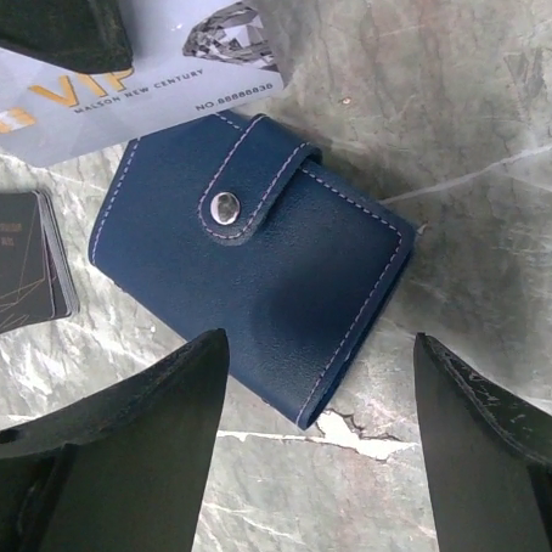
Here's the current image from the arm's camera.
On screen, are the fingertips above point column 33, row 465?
Yes.
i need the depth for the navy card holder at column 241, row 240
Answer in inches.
6.3 inches.
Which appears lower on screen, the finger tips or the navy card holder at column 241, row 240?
The finger tips.
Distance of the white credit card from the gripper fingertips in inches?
3.9 inches.
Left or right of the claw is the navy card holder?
Left.
